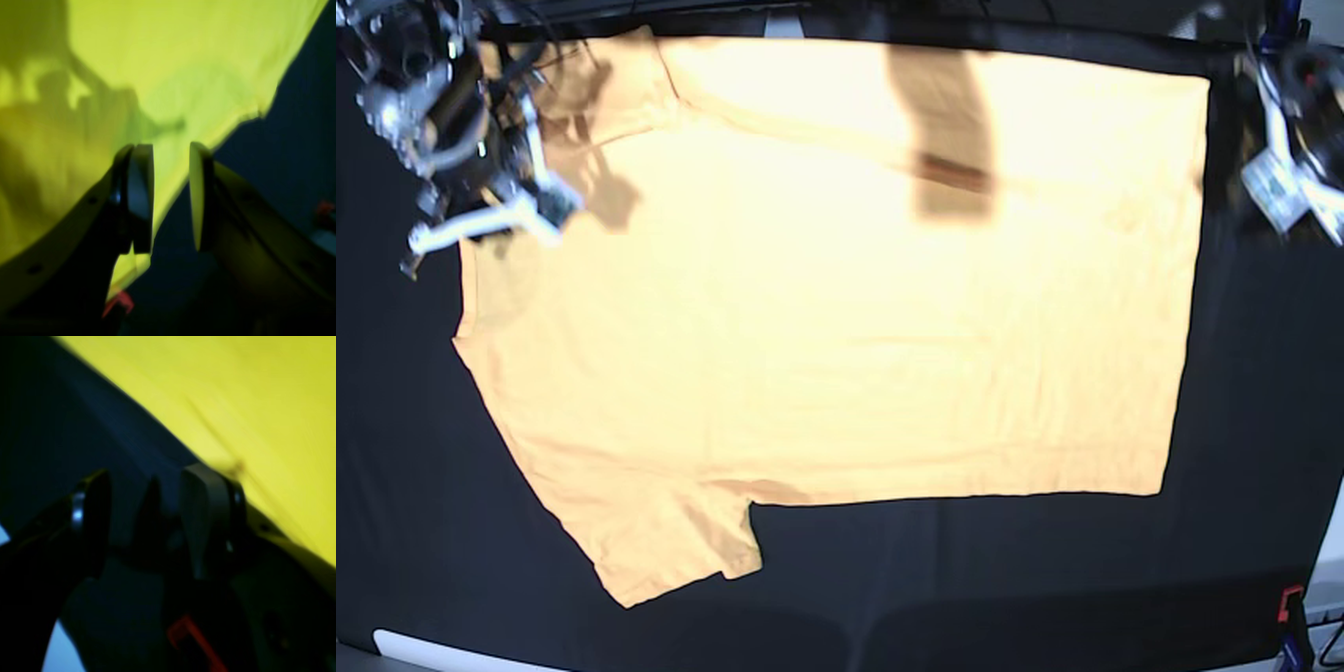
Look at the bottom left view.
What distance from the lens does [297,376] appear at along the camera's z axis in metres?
0.16

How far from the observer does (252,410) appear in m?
0.18

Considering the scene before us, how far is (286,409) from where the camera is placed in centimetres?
16.7

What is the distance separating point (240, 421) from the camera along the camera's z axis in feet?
0.59

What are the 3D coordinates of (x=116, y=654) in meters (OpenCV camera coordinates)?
(-0.056, 0.161, 0.266)

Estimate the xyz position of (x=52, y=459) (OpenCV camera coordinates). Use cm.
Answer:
(-12.9, -5.0, 27.8)

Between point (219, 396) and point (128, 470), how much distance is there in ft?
0.32

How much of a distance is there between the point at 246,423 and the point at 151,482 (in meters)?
0.09

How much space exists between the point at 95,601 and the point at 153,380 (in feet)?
0.75

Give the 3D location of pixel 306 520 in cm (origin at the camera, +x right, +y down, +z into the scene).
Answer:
(9.2, 1.1, 17.2)

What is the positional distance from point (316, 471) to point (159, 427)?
11.9cm

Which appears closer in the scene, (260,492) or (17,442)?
(260,492)

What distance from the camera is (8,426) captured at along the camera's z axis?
0.30 metres

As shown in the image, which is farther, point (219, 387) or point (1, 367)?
point (1, 367)

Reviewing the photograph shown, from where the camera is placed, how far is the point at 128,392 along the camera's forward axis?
0.718ft

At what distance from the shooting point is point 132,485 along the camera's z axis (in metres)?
0.23

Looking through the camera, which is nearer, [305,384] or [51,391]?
[305,384]

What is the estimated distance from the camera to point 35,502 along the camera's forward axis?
304 mm

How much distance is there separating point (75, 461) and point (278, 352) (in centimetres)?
20.0

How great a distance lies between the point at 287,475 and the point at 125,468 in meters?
0.14

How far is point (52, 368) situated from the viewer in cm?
25.3
